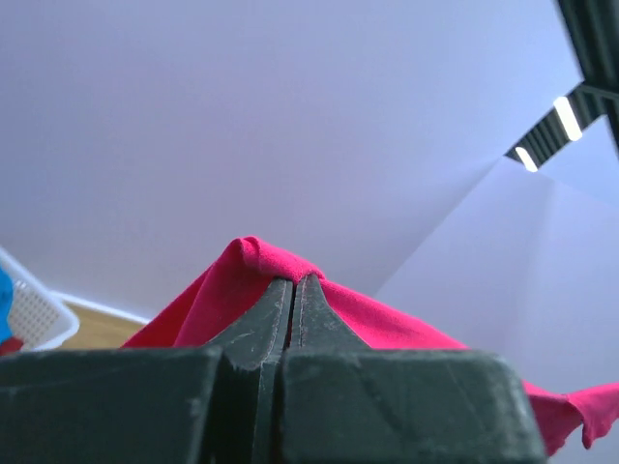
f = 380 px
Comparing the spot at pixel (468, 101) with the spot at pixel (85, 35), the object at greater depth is the spot at pixel (468, 101).
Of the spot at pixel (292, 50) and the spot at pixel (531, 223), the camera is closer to the spot at pixel (292, 50).
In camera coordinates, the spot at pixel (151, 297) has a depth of 95.0 centimeters.
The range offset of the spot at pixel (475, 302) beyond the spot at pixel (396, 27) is 26.8 centimeters.
